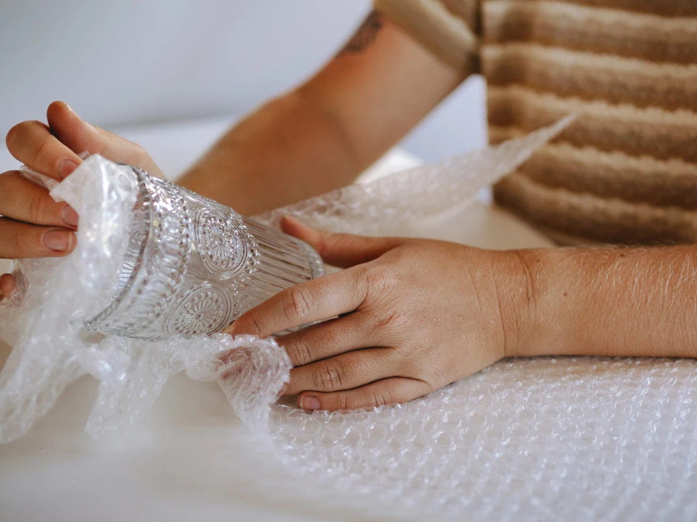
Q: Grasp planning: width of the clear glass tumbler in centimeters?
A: 8.0
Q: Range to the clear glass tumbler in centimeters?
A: 47.1
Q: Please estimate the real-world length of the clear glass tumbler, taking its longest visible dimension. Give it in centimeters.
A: 13.0
